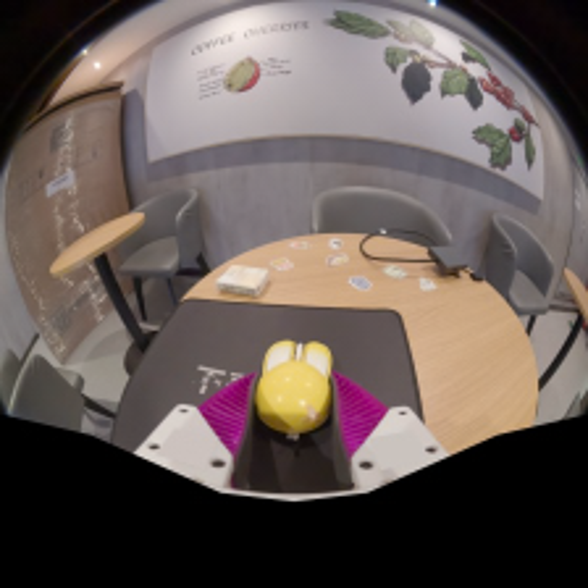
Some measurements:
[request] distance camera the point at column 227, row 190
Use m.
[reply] I'd say 1.346 m.
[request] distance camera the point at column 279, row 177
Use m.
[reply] I'd say 1.241 m.
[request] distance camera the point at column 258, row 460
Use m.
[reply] I'd say 0.141 m.
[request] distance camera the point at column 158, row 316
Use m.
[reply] I'd say 1.492 m.
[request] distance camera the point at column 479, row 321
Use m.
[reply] I'd say 0.254 m.
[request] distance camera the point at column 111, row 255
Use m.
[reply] I'd say 1.394 m.
